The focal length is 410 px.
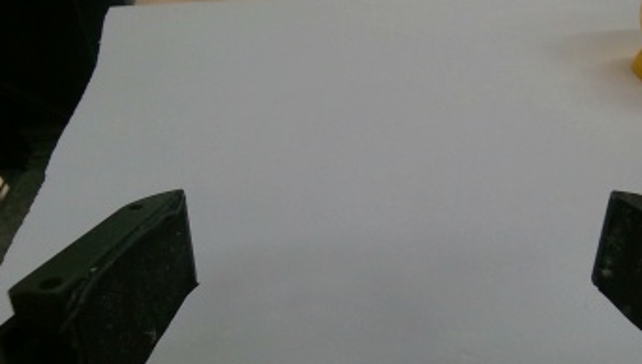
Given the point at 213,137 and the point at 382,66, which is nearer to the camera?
the point at 213,137

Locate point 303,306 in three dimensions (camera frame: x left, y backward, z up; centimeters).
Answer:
(0.6, -15.3, -4.7)

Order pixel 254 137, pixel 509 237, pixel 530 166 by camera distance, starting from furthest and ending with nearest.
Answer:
pixel 254 137
pixel 530 166
pixel 509 237

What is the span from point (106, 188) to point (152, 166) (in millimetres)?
24

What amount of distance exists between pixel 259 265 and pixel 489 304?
9.1 cm

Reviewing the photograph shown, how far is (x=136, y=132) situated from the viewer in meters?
0.242

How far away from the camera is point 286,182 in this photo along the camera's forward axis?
204 mm

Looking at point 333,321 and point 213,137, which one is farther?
point 213,137

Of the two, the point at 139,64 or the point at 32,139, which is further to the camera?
the point at 32,139

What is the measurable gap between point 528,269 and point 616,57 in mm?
228

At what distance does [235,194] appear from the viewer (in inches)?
7.88

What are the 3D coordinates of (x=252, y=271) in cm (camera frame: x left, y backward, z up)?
(2.7, -16.6, -3.6)

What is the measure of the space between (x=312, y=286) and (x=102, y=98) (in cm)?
19.9

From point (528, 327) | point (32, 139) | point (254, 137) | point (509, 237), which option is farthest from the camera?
point (32, 139)

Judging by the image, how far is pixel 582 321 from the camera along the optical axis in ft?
0.460

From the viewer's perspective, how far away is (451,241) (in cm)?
17.1

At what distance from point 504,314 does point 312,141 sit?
0.430ft

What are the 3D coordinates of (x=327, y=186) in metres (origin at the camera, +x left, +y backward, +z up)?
(-0.004, -0.200, -0.002)

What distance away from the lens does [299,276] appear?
0.163 m

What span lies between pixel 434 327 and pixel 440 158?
0.098 meters

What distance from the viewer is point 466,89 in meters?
0.263

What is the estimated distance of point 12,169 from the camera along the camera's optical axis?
1576 millimetres

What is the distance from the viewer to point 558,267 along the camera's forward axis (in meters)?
0.158
